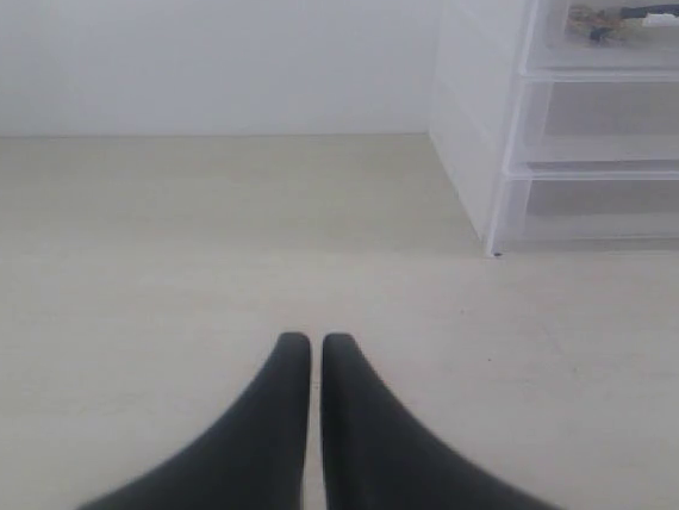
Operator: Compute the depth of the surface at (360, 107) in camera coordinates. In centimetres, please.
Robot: 67.6 centimetres
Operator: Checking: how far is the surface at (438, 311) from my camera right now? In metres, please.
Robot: 0.426 metres
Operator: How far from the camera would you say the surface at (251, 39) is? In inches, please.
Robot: 24.5 inches
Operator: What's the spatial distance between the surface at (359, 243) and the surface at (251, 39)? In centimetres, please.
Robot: 27.6 centimetres
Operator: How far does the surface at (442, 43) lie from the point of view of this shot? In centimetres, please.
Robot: 61.7 centimetres
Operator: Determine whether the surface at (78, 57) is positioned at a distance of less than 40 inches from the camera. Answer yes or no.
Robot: yes
